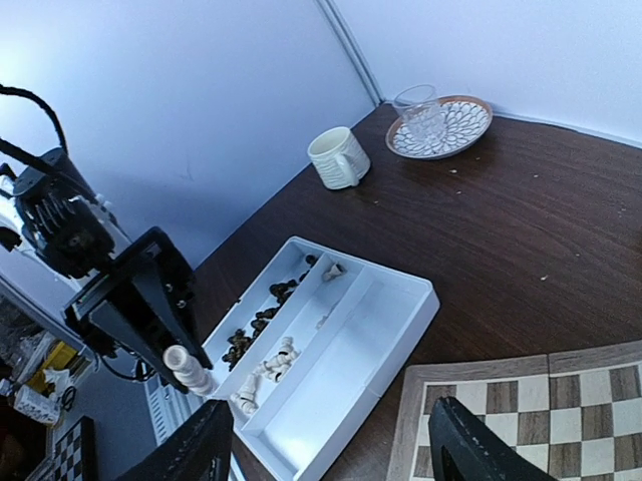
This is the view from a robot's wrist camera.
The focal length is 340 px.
- the white two-compartment tray near (355, 325) forward separation from the jaw tips along the approach axis: 278 mm
- the white two-compartment tray near (355, 325) offset from gripper (L/R): right: 35 mm
